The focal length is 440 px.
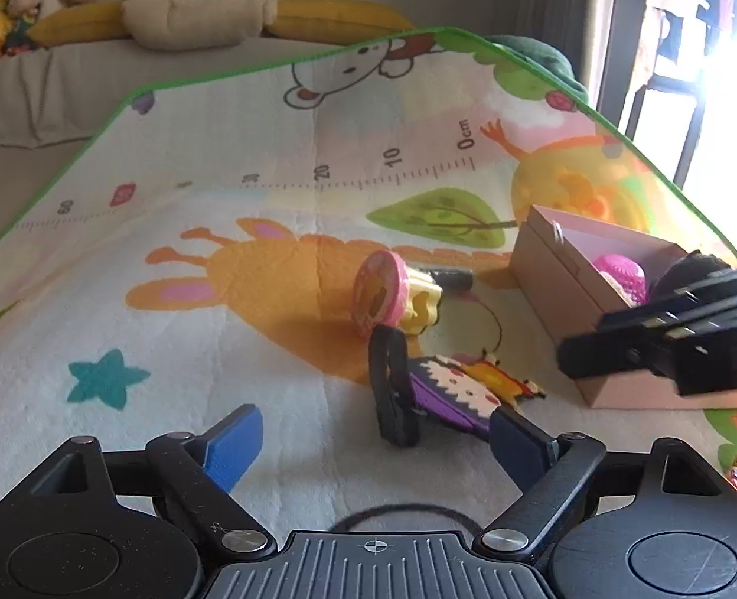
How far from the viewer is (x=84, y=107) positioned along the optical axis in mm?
945

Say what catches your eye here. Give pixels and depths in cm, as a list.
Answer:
- play mat (231,247): 34.4 cm

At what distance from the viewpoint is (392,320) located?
0.255m

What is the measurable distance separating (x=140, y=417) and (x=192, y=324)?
79 millimetres

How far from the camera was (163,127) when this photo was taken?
64.0 cm

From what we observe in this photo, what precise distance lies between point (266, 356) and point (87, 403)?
0.340ft

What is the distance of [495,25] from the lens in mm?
1111

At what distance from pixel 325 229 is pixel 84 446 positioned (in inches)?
14.00

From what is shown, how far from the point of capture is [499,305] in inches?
13.79

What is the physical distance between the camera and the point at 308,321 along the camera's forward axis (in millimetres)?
284

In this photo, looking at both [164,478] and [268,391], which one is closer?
[164,478]

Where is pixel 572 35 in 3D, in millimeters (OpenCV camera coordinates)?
(430, -562, 743)

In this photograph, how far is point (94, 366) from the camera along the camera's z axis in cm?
20.1

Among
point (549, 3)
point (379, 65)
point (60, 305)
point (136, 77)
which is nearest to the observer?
point (60, 305)

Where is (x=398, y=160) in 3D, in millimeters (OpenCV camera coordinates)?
(40, -187, 578)

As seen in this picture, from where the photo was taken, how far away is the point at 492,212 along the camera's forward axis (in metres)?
0.525

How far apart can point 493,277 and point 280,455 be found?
0.271 meters
